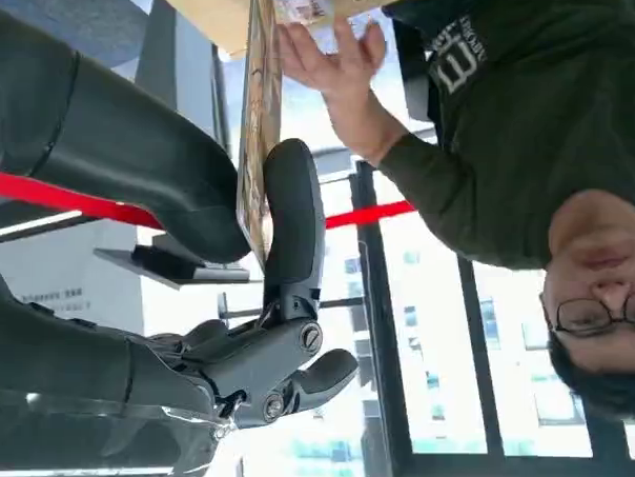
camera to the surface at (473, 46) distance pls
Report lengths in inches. approximately 32.3 in
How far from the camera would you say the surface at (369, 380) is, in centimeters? approximately 319.4 cm
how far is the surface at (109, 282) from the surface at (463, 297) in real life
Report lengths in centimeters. approximately 248.6 cm
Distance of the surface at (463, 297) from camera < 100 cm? no
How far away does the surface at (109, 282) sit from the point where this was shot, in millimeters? approximately 3205 mm
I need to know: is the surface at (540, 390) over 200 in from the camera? no
